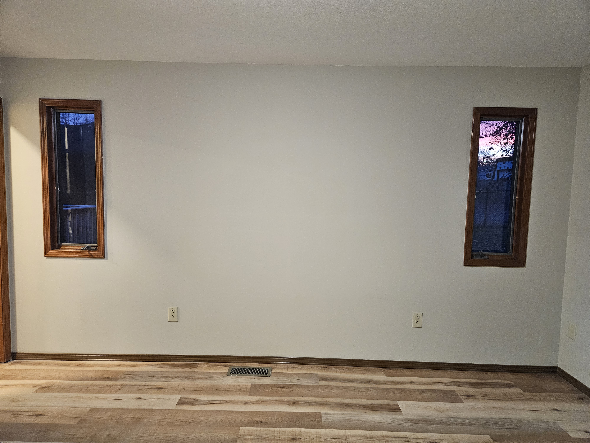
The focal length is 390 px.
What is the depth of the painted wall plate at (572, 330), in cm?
303.7
